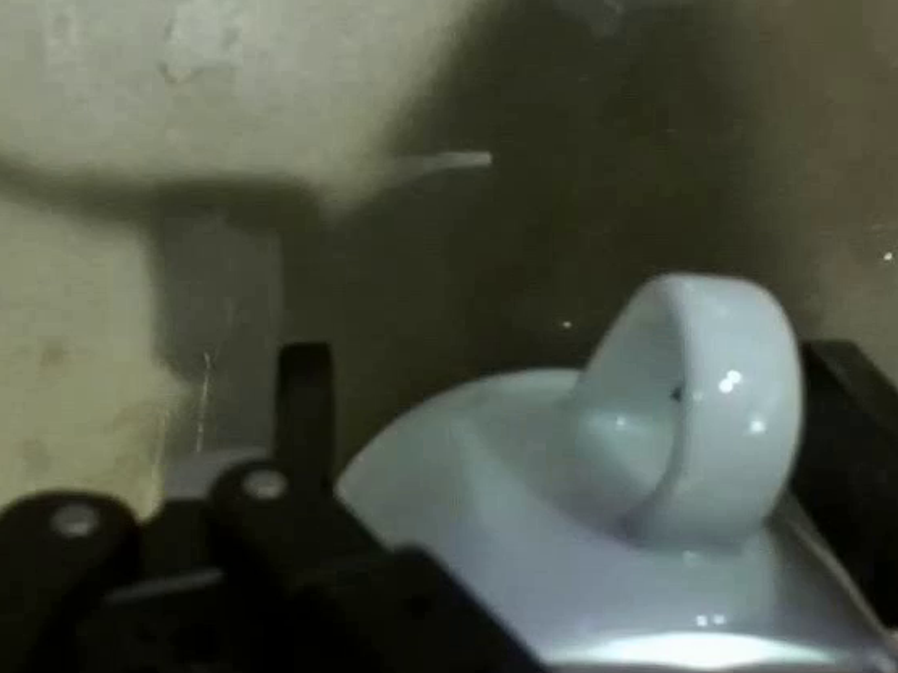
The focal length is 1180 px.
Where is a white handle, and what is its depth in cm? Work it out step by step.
Pixel: (687, 488)
Edge pixels: (686, 275), (686, 546)
Span in pixels = 546 - 275 = 271 px
Physical span ≈ 3.1 cm
Depth = focal length * physical span / span in pixels = 1180 * 3.1 / 271 = 13.5 cm
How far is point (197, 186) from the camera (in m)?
0.177
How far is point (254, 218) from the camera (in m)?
0.180
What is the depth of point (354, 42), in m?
0.169
